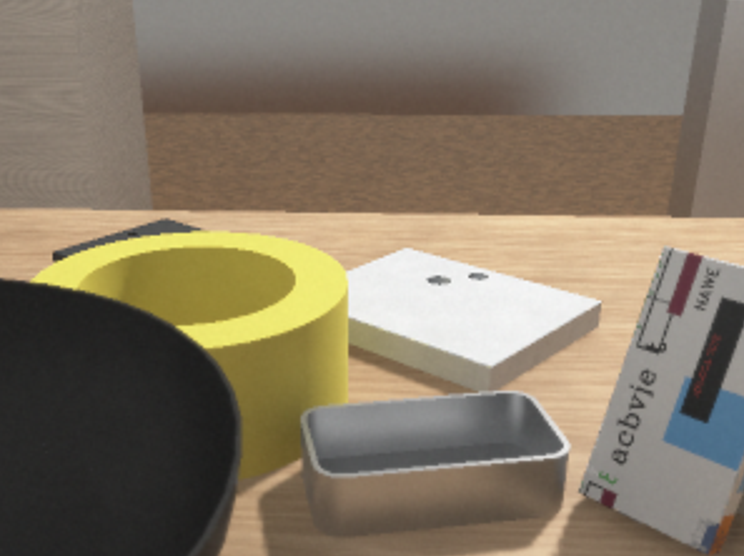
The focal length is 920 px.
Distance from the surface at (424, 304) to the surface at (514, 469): 5.5 inches
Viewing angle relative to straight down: 69°
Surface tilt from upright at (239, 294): 0°
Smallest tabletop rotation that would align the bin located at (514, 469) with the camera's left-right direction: 11°
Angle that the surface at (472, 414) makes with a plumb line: 0°
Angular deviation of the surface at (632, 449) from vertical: 22°
